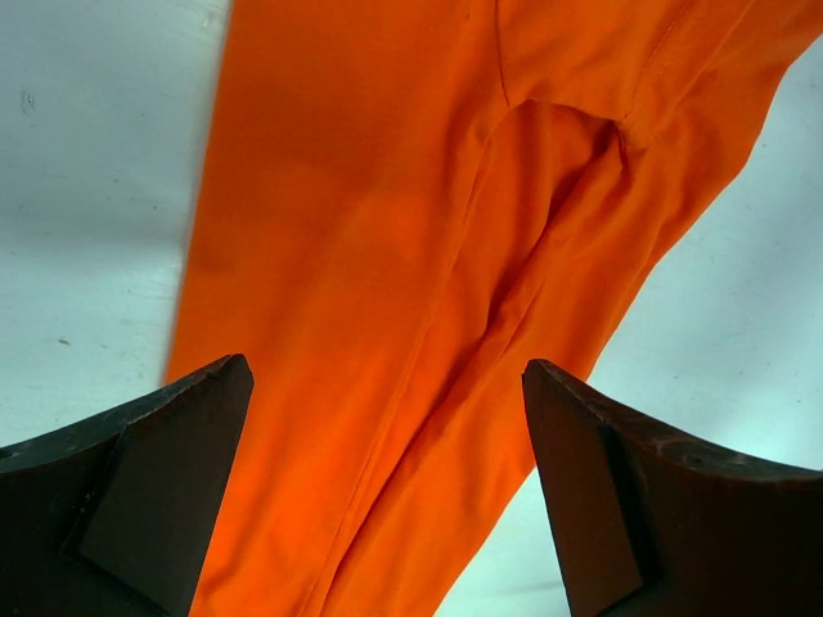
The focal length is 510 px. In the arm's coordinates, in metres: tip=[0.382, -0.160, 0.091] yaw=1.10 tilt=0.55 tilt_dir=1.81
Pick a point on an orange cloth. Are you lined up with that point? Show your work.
Orange cloth: at (446, 189)
Spot straight below the gripper: (321, 281)
Offset right in the image ≈ 0.050 m
Offset up in the image ≈ 0.031 m
Image right, in the arm's axes = (cos(yaw), sin(yaw)) = (cos(1.10), sin(1.10)) = (0.454, 0.891)
Image up, in the arm's axes = (-sin(yaw), cos(yaw)) = (-0.891, 0.454)
Move = offset right × image right + offset up × image up = 0.050 × (0.454, 0.891) + 0.031 × (-0.891, 0.454) = (-0.005, 0.059) m
New position = tip + move = (0.382, -0.160) + (-0.005, 0.059) = (0.377, -0.101) m
Length of the move = √((-0.005)² + 0.059²) = 0.059 m
Lined up (within 0.02 m)? 0.059 ≥ 0.02, so no
